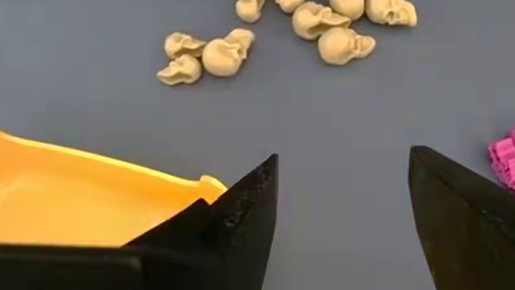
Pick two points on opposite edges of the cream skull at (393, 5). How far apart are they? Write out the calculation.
Real size ~ 2.9 cm
Opposite edges: (366, 4), (413, 7)
Size in pixels = sqrt((413 - 366)**2 + (7 - 4)**2) = 47 px
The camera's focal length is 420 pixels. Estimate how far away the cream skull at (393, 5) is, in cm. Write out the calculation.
Depth = focal length * real size / size in pixels = 420 * 2.9 / 47 = 25.9 cm
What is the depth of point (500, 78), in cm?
24.9
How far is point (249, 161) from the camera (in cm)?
22.6
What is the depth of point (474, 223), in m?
0.071
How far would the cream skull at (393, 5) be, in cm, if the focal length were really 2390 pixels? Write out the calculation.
Depth = focal length * real size / size in pixels = 2390 * 2.9 / 47 = 147.5 cm
